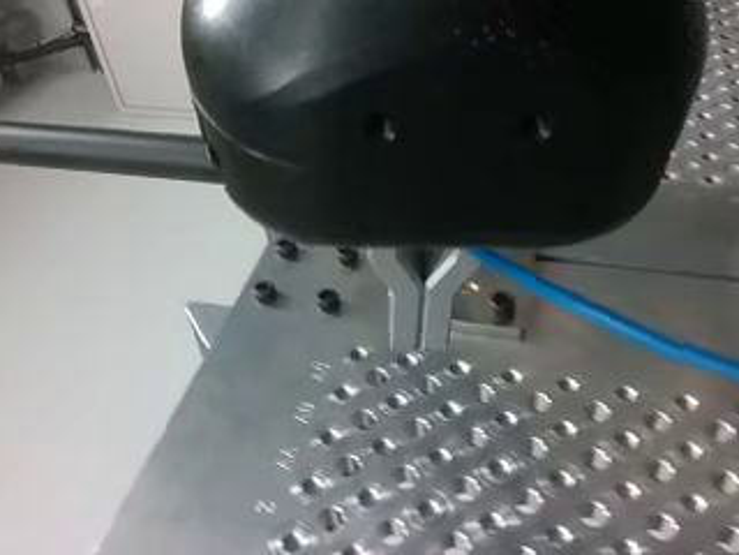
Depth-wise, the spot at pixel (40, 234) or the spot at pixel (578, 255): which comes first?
the spot at pixel (578, 255)
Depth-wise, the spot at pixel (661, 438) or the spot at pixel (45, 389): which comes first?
the spot at pixel (661, 438)
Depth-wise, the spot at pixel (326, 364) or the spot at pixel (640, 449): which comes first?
the spot at pixel (640, 449)
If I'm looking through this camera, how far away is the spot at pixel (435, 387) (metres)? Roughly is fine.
around 0.26 m
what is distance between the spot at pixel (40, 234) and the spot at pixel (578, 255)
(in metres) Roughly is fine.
around 1.49 m
